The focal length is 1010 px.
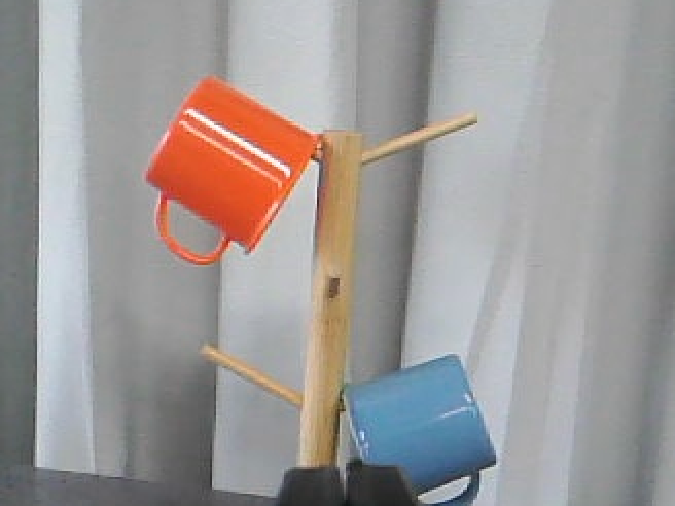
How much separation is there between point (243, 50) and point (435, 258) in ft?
0.61

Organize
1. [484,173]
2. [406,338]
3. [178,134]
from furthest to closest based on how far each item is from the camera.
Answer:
[406,338] > [484,173] > [178,134]

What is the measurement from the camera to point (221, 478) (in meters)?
0.75

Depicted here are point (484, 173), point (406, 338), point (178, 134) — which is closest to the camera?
point (178, 134)

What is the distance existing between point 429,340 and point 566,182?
0.468 feet

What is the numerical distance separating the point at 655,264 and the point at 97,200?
38.1 centimetres

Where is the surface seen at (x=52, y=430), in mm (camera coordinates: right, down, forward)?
(-215, 134, 761)

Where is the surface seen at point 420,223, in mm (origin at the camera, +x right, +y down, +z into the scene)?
(56, -20, 680)

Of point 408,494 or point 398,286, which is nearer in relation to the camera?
point 408,494

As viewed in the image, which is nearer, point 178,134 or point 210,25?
point 178,134

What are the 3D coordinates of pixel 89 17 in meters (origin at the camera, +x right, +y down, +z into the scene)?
(-0.162, -0.154, 0.674)

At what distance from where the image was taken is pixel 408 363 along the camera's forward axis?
2.327ft

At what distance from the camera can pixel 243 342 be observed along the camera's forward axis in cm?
72.6

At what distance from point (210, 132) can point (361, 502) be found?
0.42m

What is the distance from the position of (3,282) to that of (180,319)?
143 millimetres

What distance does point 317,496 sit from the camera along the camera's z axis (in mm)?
102

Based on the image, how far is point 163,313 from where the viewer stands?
73.6 centimetres

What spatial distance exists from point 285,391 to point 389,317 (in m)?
0.17

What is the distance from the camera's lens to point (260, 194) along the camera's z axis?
0.50 meters

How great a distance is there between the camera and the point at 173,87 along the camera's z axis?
2.288ft

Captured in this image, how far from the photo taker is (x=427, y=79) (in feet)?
2.18

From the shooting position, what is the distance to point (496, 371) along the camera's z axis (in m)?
0.69

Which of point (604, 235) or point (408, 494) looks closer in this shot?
point (408, 494)
